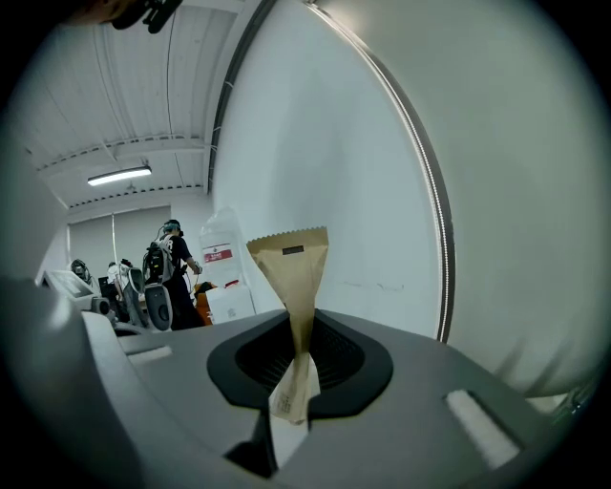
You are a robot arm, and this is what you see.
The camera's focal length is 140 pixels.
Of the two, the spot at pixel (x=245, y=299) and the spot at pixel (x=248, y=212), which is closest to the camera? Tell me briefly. Looks like the spot at pixel (x=248, y=212).
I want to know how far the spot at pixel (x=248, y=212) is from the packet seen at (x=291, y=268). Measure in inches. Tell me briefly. Roughly 26.0 inches in a straight line.
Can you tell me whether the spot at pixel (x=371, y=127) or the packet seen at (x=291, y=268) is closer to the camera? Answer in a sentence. The packet seen at (x=291, y=268) is the nearer one.
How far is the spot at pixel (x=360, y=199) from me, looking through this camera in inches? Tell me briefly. 8.3 inches, roughly.
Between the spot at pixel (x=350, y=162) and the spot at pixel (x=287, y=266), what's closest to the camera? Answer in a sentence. The nearer one is the spot at pixel (x=287, y=266).
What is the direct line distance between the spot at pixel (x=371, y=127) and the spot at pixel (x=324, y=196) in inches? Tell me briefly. 5.7 inches or so.
